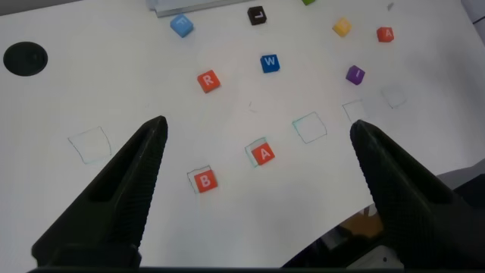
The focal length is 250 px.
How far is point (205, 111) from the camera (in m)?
0.434
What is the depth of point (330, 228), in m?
0.443
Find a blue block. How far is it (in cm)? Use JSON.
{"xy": [180, 23], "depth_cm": 43.8}
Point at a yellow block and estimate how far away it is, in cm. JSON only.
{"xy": [342, 26], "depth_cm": 52.6}
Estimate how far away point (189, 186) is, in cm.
40.2
